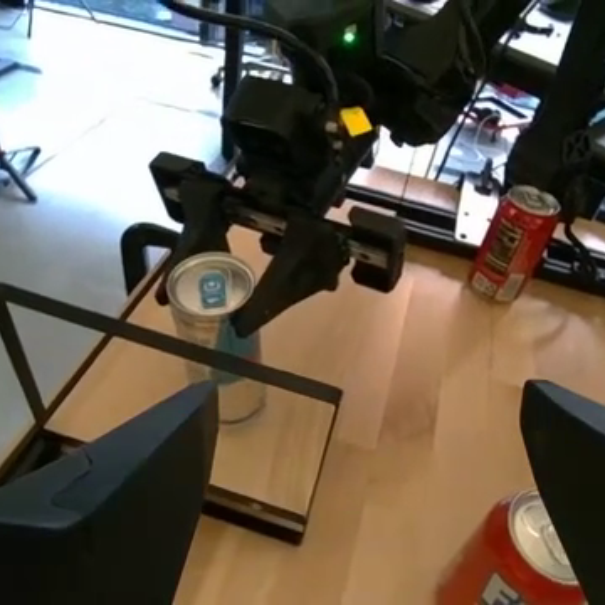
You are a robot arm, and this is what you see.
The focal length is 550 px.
**Question:** Which way should the red can located at <523, 224> slide to reach the nearer side edge of the photo, left or right? Return JSON.
**Answer:** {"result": "right"}

**Question:** Should I tell a person facing the camera to turn to their left from the red can located at <523, 224> to find the silver beverage can located at <210, 279>? Return JSON.
**Answer:** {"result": "no"}

**Question:** If someone wrongly assumed the red can located at <523, 224> and the silver beverage can located at <210, 279> were equally far from the camera, would they overestimate or underestimate how big the silver beverage can located at <210, 279> is compared with the red can located at <523, 224>? Return JSON.
**Answer:** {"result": "overestimate"}

